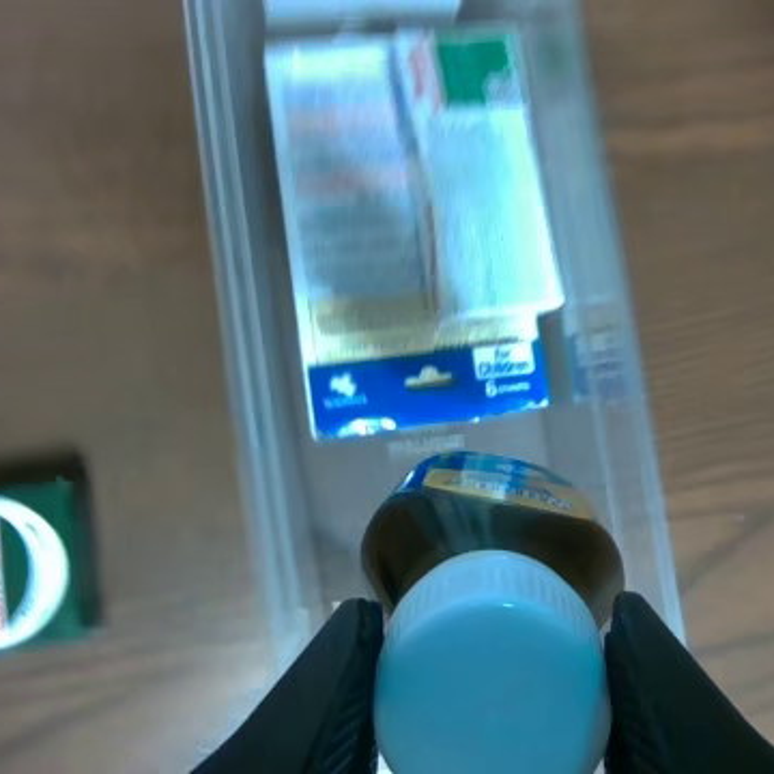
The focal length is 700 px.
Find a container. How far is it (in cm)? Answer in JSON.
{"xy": [319, 484], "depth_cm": 30.9}
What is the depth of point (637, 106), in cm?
35.3
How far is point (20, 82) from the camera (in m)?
0.304
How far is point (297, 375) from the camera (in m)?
0.312
